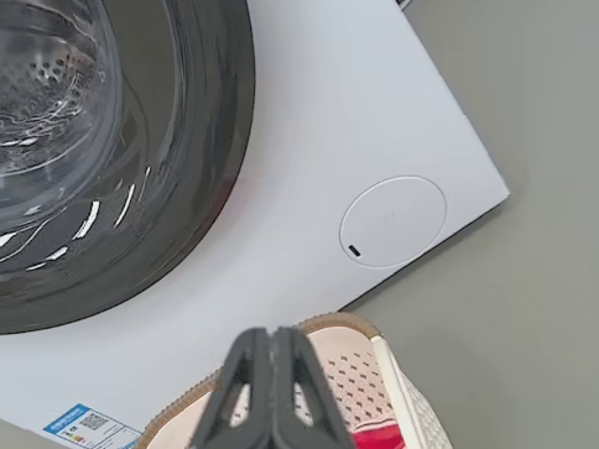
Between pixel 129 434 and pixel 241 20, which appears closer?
pixel 241 20

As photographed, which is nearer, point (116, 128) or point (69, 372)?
point (116, 128)

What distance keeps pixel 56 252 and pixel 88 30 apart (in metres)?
0.202

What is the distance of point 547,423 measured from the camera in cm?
50.5

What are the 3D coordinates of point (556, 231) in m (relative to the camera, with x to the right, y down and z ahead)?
(0.254, 0.009, 0.628)

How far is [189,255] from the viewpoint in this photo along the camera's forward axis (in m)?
0.631

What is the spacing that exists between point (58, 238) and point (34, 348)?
176mm

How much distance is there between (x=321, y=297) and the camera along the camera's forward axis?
702 millimetres

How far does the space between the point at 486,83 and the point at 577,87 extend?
5.11 inches

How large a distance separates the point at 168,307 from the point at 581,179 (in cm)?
45.2

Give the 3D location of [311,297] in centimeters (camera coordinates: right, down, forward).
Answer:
(1.2, 8.4, 69.8)

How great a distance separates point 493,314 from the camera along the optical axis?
608 mm

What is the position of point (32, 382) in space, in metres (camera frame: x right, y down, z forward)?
(-0.318, 0.188, 0.697)

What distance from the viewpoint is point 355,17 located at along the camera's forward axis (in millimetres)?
536

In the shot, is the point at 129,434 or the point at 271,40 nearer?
the point at 271,40

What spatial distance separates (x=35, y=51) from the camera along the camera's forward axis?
52.4 centimetres

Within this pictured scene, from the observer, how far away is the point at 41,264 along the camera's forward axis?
0.570 m

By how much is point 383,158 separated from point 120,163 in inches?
9.88

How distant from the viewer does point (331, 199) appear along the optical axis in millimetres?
631

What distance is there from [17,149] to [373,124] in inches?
12.99

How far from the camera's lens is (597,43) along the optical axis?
0.764m
